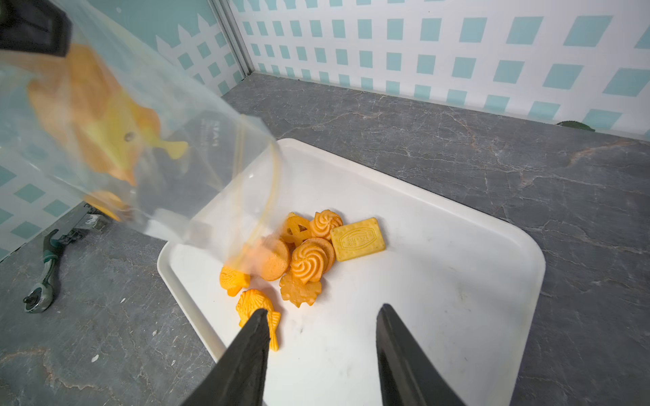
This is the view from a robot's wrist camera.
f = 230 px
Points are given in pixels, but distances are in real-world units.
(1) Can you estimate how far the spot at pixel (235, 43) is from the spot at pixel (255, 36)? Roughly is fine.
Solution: roughly 8cm
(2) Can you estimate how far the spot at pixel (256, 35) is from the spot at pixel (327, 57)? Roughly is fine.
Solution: roughly 24cm
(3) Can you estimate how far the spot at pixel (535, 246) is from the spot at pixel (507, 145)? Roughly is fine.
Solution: roughly 15cm
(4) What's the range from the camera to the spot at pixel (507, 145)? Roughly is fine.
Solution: roughly 31cm
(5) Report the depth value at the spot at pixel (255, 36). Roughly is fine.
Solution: roughly 62cm
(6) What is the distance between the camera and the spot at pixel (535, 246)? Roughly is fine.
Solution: roughly 22cm
